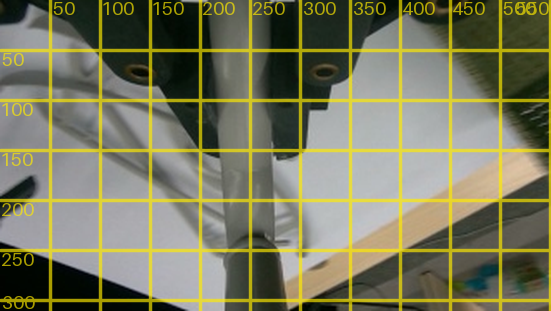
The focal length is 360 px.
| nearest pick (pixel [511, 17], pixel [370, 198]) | Pixel [511, 17] |
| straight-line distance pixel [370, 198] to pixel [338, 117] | 0.14 metres |
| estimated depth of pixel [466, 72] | 0.23 metres |
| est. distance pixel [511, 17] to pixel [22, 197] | 0.45 metres |
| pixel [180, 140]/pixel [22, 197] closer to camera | Pixel [22, 197] |
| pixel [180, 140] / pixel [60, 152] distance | 0.15 metres |
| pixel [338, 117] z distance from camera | 0.39 metres |
